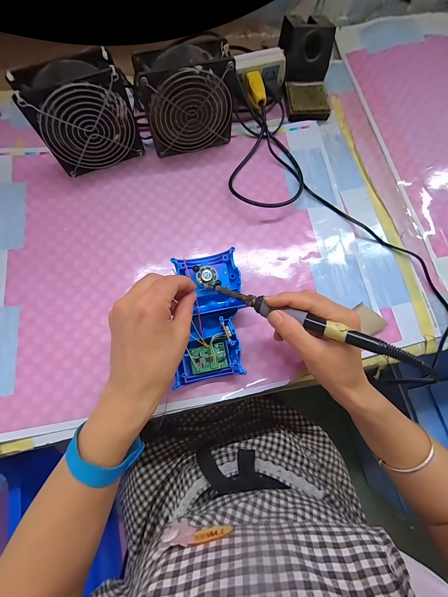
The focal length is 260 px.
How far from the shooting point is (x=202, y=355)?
304 millimetres

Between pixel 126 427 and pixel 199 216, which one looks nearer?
pixel 126 427

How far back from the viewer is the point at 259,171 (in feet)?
1.319

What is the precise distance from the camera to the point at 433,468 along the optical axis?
0.877 feet

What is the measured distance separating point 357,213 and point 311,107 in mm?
200

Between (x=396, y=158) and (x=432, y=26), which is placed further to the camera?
(x=432, y=26)

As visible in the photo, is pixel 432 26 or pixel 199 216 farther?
pixel 432 26

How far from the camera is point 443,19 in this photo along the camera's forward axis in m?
0.486

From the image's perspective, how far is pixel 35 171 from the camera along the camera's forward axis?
38.4cm

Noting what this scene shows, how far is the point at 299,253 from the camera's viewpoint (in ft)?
1.203

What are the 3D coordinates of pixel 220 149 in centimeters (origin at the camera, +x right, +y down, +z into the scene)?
(-0.6, -24.0, 41.2)

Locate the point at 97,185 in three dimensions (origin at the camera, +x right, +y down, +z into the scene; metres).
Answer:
(-0.192, -0.172, 0.387)

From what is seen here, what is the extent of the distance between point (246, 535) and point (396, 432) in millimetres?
171

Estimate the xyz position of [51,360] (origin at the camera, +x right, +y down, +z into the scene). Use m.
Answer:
(-0.211, 0.076, 0.312)

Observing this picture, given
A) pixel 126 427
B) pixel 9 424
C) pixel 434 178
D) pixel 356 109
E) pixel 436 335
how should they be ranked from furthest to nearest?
pixel 356 109 > pixel 434 178 > pixel 436 335 > pixel 9 424 > pixel 126 427

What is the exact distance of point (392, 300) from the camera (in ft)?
1.149

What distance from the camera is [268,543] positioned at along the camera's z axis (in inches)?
7.62

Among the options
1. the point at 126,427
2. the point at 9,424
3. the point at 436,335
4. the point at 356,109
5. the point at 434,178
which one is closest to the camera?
the point at 126,427

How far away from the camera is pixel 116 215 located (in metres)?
0.375

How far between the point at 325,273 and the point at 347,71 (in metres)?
0.406

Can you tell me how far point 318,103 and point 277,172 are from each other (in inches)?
5.78

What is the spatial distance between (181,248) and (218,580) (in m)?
0.329

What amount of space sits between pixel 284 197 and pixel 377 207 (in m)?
0.143
